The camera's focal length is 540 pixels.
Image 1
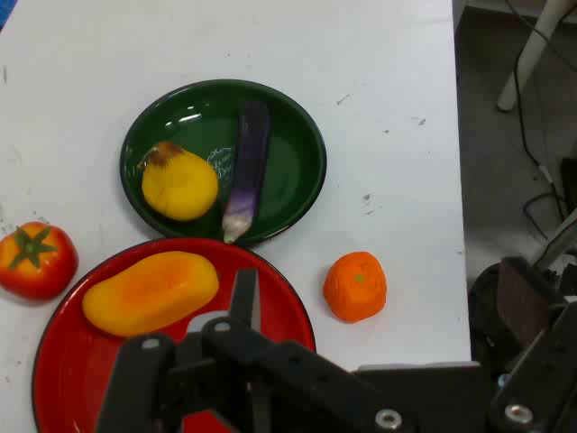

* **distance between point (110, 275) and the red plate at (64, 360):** 84 mm
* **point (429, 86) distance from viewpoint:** 703 mm
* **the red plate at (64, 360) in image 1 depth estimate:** 479 mm
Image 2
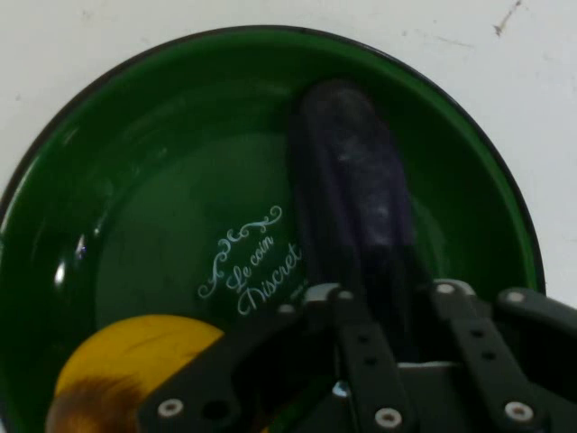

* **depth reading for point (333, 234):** 202 mm
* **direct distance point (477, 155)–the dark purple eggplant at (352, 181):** 64 mm
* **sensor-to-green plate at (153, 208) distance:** 251 mm
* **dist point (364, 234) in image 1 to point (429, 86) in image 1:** 240 mm
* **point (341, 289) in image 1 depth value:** 494 mm
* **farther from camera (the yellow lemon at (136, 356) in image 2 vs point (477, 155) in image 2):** Point (477, 155) in image 2
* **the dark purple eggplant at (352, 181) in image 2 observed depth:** 207 mm
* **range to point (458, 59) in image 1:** 1577 mm
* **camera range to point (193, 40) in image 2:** 236 mm
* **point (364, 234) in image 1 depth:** 585 mm
